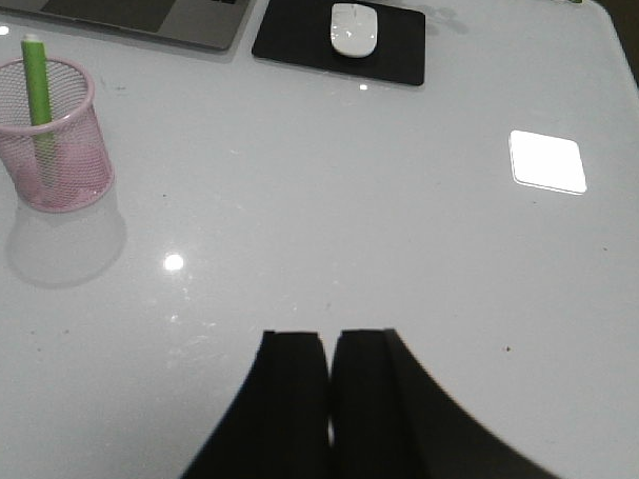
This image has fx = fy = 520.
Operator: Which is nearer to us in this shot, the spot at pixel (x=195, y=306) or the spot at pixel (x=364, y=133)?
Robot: The spot at pixel (x=195, y=306)
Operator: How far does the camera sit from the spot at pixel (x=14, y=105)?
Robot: 42.7 cm
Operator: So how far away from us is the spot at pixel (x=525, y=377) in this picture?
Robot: 41.3 cm
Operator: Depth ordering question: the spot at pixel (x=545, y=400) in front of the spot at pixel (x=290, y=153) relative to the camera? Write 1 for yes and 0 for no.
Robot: 1
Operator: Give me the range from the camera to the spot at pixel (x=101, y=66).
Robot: 56.6 cm
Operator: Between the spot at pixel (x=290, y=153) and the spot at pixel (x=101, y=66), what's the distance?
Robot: 23.4 cm
